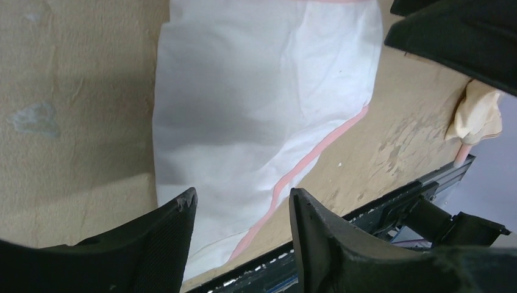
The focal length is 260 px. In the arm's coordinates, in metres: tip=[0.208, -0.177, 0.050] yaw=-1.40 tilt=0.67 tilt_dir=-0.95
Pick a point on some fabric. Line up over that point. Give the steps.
Fabric: pixel (266, 68)
Where the gripper would land: (214, 158)
Gap right in the image ~ 0.020 m
Gap up in the image ~ 0.064 m
Image right, in the arm's axes = (cos(yaw), sin(yaw)) = (cos(-1.40), sin(-1.40)) = (0.170, -0.985)
Image up, in the arm's axes = (-sin(yaw), cos(yaw)) = (0.985, 0.170)
Move = gap right * image right + gap up * image up = 0.020 * (0.170, -0.985) + 0.064 * (0.985, 0.170) = (0.066, -0.009) m
Goal = tip + move = (0.208, -0.177) + (0.066, -0.009) = (0.274, -0.186) m
Length of the move = sqrt(0.066**2 + (-0.009)**2) = 0.067 m
Already lined up (within 0.02 m)? 0.067 >= 0.02, so no
